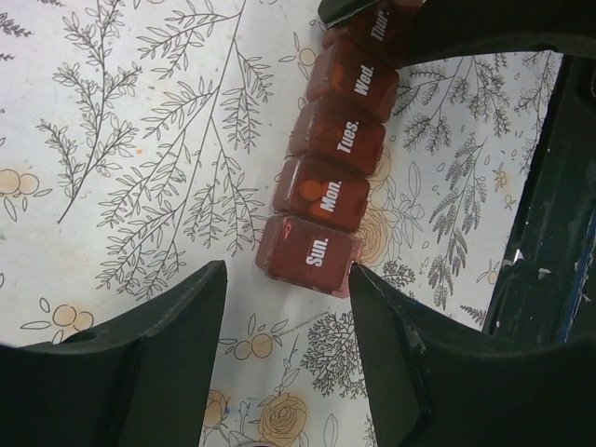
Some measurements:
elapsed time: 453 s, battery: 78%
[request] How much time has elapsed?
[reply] 453 seconds
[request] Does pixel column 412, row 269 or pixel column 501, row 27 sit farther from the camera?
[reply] pixel column 412, row 269
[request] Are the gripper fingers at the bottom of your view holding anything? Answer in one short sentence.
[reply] No, the fingers are open and don't appear to be holding anything.
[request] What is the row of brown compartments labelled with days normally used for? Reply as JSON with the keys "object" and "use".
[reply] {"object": "weekly pill organizer", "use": "sorting and storing pills by day of the week"}
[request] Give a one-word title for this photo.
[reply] Pillbox
